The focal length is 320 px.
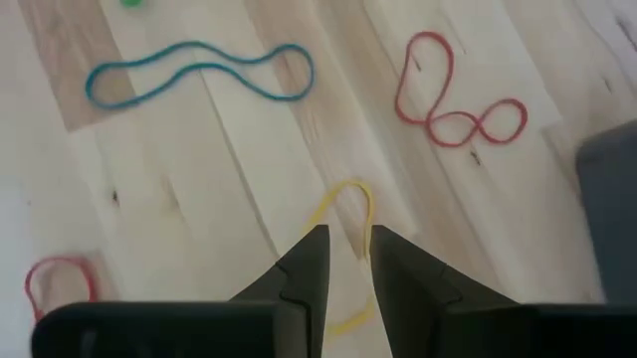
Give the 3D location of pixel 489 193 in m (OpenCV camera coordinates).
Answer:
(0.113, 0.009, 0.215)

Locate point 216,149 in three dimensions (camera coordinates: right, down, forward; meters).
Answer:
(-0.065, -0.020, 0.205)

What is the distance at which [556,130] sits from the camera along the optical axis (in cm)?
22.5

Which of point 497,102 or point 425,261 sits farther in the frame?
point 497,102

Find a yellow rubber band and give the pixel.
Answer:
(346, 215)

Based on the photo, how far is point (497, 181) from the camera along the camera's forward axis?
21.7 cm

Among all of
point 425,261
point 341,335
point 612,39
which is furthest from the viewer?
point 612,39

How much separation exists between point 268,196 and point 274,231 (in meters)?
0.022

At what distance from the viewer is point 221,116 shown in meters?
0.208

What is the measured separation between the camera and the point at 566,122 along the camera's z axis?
0.226 metres

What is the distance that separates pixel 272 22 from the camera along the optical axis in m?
0.219

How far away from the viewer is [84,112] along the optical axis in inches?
7.93

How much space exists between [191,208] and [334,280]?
9.9 centimetres

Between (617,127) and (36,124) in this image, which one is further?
(617,127)

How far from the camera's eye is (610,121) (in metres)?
0.229

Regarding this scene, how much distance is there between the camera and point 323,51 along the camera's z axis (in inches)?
8.63

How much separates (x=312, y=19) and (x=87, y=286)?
0.220 meters

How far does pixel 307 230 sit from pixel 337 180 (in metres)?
0.037
